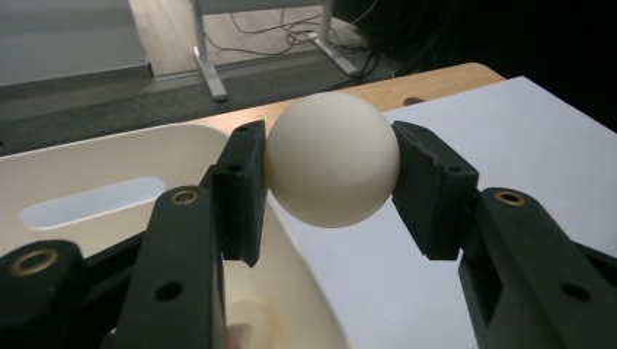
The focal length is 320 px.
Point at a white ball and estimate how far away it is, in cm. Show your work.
Position in the image: (331, 159)
Edges: (265, 159), (397, 159)
Size in the image = 397 - 265 = 132 px
Real size: about 4.4 cm
Depth = focal length * real size / size in the image = 320 * 4.4 / 132 = 10.7 cm
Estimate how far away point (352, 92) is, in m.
0.554
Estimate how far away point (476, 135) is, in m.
0.471
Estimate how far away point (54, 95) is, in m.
1.503
